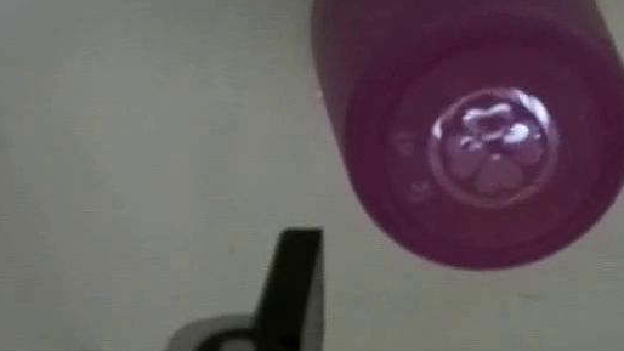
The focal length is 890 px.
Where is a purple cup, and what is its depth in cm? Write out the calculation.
Position in the image: (472, 74)
Opposite edges: (335, 129), (607, 30)
Span in the image = √((607 − 335)² + (129 − 30)²) = 289 px
Real span ≈ 5.2 cm
Distance = focal length × real span ÷ span in the image = 890 × 5.2 ÷ 289 = 16.0 cm
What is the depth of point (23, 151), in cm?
25.9
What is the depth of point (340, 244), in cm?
27.5
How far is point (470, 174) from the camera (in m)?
0.161
